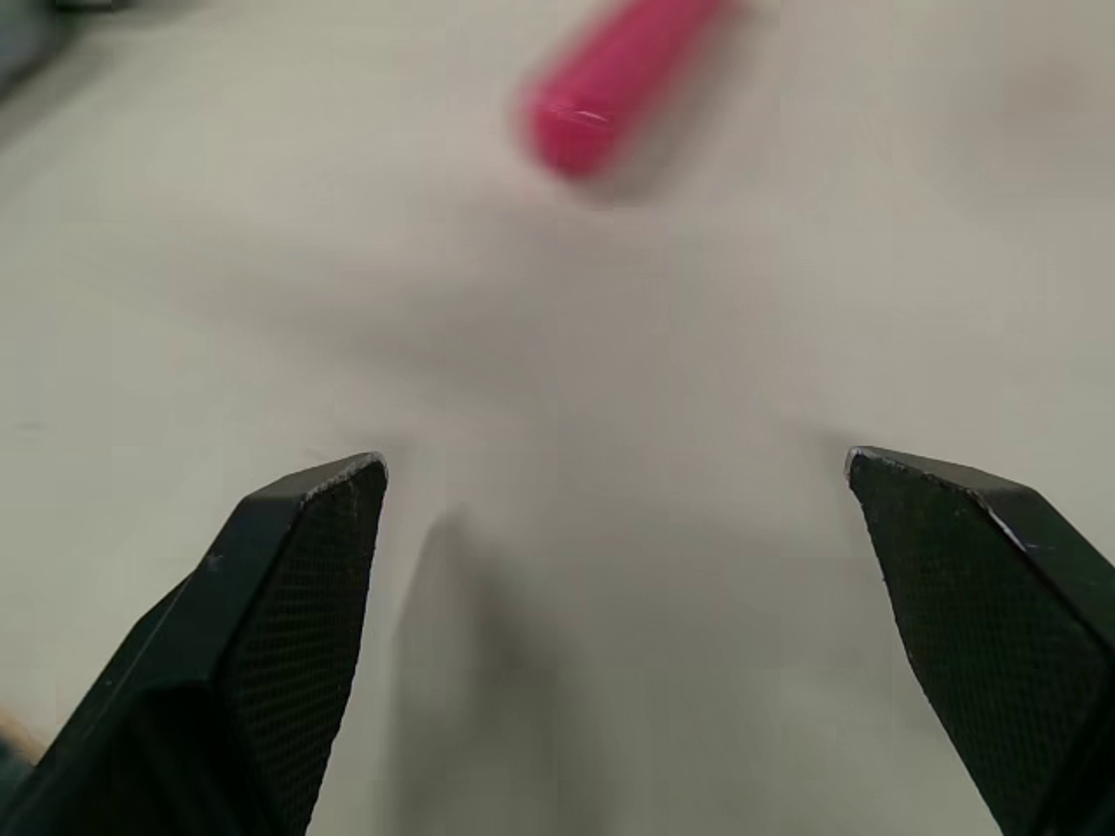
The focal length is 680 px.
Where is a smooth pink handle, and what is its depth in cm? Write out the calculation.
Location: (586, 108)
Endpoints: (585, 41), (657, 96)
Span in the image = sqrt((657 - 585)**2 + (96 - 41)**2) = 91 px
True span ~ 1.8 cm
Distance = focal length * true span / span in the image = 680 * 1.8 / 91 = 13.5 cm
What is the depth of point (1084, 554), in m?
0.06
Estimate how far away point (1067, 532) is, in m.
0.07
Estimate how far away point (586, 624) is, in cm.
9.6
